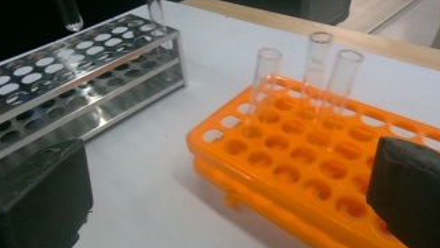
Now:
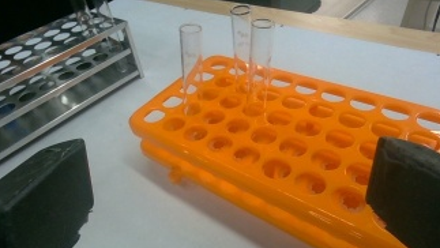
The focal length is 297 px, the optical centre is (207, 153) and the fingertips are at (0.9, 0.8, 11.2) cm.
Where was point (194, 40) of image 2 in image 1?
[272, 66]
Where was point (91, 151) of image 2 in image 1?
[137, 163]
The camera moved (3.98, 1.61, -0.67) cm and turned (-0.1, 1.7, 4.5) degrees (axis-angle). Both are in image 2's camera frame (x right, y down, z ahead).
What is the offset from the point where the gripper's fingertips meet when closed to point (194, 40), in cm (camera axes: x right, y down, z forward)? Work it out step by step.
In image 1: (272, 66)
Lens distortion: small
With the camera's turn undone = (272, 66) rotated by (0.1, -1.7, -4.5) degrees = (256, 61)
Disparity in x = 256 − 194 = 62 px
Pixels from centre = 256 − 207 = 49 px
Depth = (focal length × move right − pixels from centre × move ahead) / disparity = (297 × 3.98 − 49 × (-0.67)) / 62 = (1182.06 − (-32.83)) / 62 = 1214.89 / 62 = 19.6 cm
Right of the camera = (x − centre x) × depth / focal length = (194 − 207) × 19.6 / 297 = -0.9 cm
Down from the camera = (y − centre y) × depth / focal length = (40 − 153) × 19.6 / 297 = -7.5 cm
Offset = (right, down, depth) − fingertips = (-0.9, -7.5, 19.6) − (0.9, 0.8, 11.2) = (-1.8, -8.3, 8.4) cm
Between the fingers? no
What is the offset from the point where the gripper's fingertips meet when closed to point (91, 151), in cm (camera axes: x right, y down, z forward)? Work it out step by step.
In image 1: (137, 163)
Lens distortion: small
With the camera's turn undone = (137, 163) rotated by (0.1, -1.7, -4.5) degrees = (129, 168)
Disparity in x = 129 − 91 = 38 px
Pixels from centre = 129 − 207 = -78 px
Depth = (focal length × move right − pixels from centre × move ahead) / disparity = (297 × 3.98 − (-78) × (-0.67)) / 38 = (1182.06 − 52.26) / 38 = 1129.8 / 38 = 29.7 cm
Right of the camera = (x − centre x) × depth / focal length = (91 − 207) × 29.7 / 297 = -11.6 cm
Down from the camera = (y − centre y) × depth / focal length = (151 − 153) × 29.7 / 297 = -0.2 cm
Offset = (right, down, depth) − fingertips = (-11.6, -0.2, 29.7) − (0.9, 0.8, 11.2) = (-12.5, -1.0, 18.5) cm
Between the fingers? no
